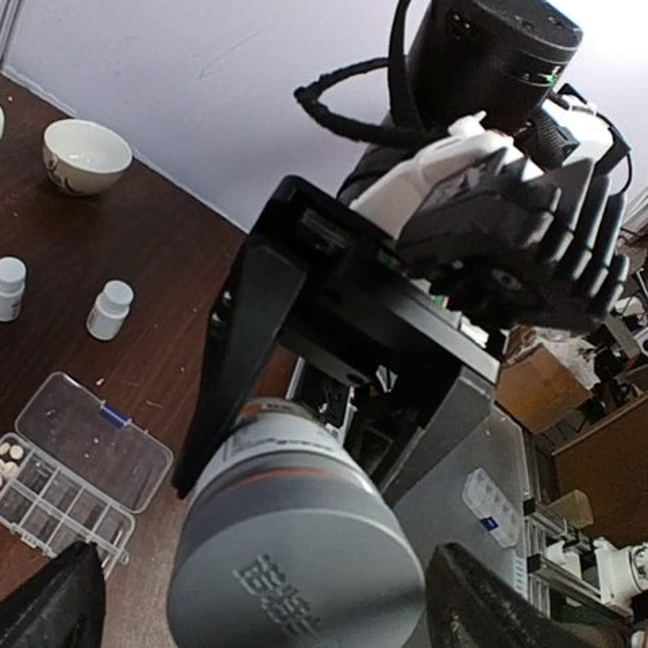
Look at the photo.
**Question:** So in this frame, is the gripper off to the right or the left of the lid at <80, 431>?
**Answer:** right

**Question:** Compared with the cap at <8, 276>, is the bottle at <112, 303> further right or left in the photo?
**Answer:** right

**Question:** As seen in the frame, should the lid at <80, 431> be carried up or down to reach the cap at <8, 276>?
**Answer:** up

